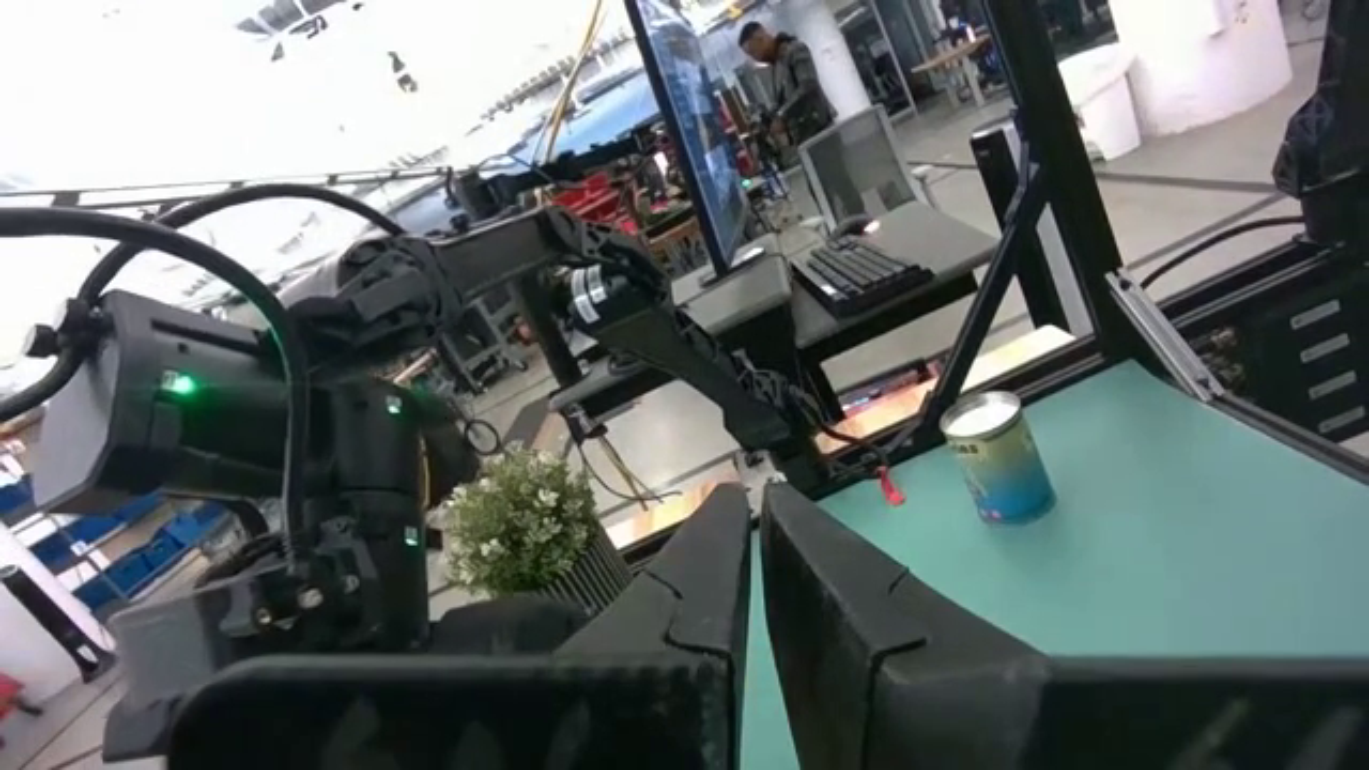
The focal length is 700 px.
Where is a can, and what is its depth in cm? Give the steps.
Location: (987, 428)
Opposite edges: (972, 397), (1028, 521)
Size in the image = √((1028 − 972)² + (521 − 397)²) = 136 px
Physical size ≈ 11.7 cm
Distance from the camera = focal length × physical size ÷ size in the image = 700 × 11.7 ÷ 136 = 60.2 cm
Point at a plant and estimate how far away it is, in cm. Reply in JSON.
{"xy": [520, 522], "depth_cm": 65.9}
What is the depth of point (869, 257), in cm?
128.6
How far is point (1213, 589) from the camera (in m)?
0.453
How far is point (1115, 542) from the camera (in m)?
0.527
